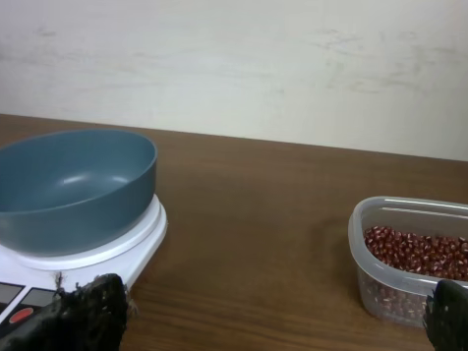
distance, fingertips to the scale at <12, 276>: 30.8cm
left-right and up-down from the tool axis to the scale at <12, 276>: left 24.0cm, down 12.7cm
